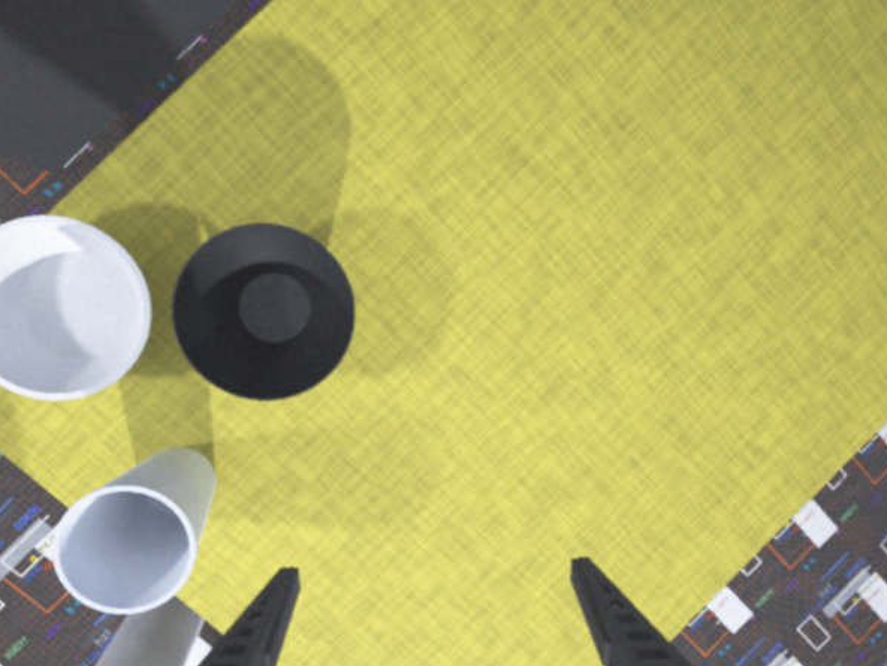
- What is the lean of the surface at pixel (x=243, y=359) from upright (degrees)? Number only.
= 33
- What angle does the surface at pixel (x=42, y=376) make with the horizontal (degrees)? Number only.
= 67
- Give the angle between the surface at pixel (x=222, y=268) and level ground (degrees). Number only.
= 58
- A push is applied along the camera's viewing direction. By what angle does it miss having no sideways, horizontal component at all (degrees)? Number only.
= 11
